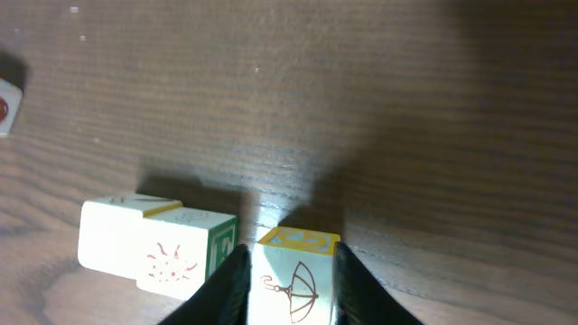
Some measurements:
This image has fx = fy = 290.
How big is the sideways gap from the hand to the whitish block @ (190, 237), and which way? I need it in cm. 3.7 centimeters left
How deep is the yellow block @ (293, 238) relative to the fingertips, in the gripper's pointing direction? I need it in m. about 0.019 meters
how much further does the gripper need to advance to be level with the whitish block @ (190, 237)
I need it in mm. about 19 millimeters
